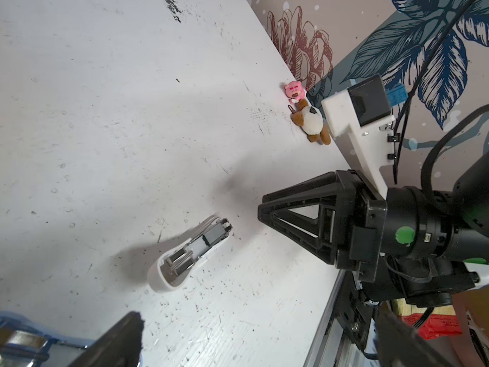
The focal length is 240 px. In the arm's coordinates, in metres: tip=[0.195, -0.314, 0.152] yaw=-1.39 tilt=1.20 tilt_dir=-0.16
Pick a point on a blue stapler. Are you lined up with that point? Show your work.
Blue stapler: pixel (5, 349)
Where the gripper would land, going straight down: (137, 344)
Offset right in the image ≈ -0.073 m
Offset up in the image ≈ -0.006 m
Image right, in the arm's axes = (cos(yaw), sin(yaw)) = (cos(-1.39), sin(-1.39)) = (0.180, -0.984)
Image up, in the arm's axes = (-sin(yaw), cos(yaw)) = (0.984, 0.180)
Move = offset right * image right + offset up * image up = -0.073 * (0.180, -0.984) + (-0.006) * (0.984, 0.180) = (-0.019, 0.071) m
New position = tip + move = (0.195, -0.314) + (-0.019, 0.071) = (0.176, -0.243) m
Distance to move = sqrt((-0.019)^2 + 0.071^2) = 0.073 m
Lined up (within 0.02 m)? 0.073 >= 0.02, so no
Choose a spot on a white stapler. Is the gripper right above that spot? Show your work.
White stapler: pixel (190, 252)
Where the gripper would land, going straight down: (137, 344)
Offset right in the image ≈ 0.025 m
Offset up in the image ≈ 0.069 m
Image right, in the arm's axes = (cos(yaw), sin(yaw)) = (cos(-1.39), sin(-1.39)) = (0.180, -0.984)
Image up, in the arm's axes = (-sin(yaw), cos(yaw)) = (0.984, 0.180)
Move = offset right * image right + offset up * image up = 0.025 * (0.180, -0.984) + 0.069 * (0.984, 0.180) = (0.072, -0.012) m
New position = tip + move = (0.195, -0.314) + (0.072, -0.012) = (0.267, -0.326) m
Distance to move = sqrt(0.072^2 + (-0.012)^2) = 0.073 m
Lined up (within 0.02 m)? 0.073 >= 0.02, so no
